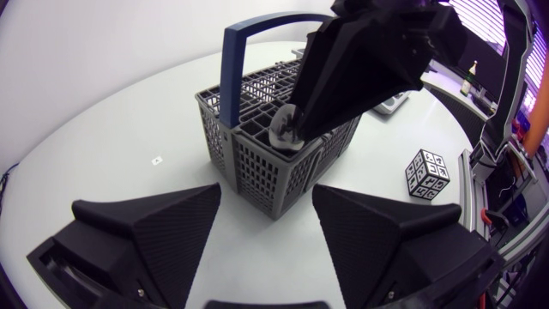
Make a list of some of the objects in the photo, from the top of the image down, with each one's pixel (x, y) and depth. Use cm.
1. gray plastic cutlery basket: [237, 114]; 17.1 cm
2. black and white cube: [426, 175]; 22.7 cm

